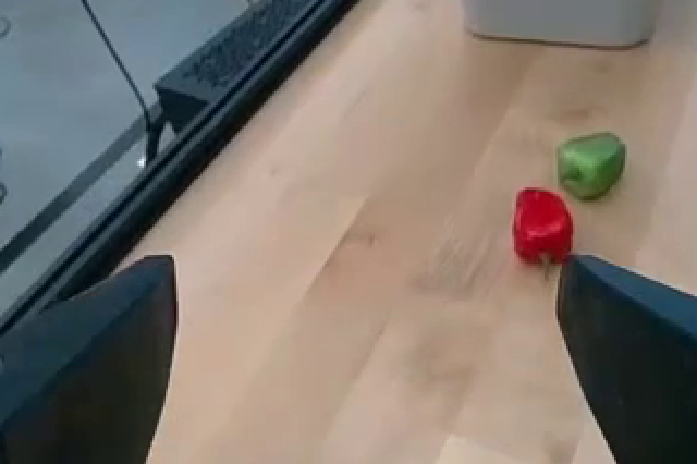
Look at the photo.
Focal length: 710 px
To drag the green pepper at x=589, y=155 away from the centre of the photo, which way should it be pulled, right or left?
Answer: Right.
To slide the red pepper at x=541, y=210 toward the centre of the photo, which side of it should you push on, right or left?
Answer: Right.
Should the camera swing right or left to bring the green pepper at x=589, y=155 toward the centre of the view?
Answer: Right.
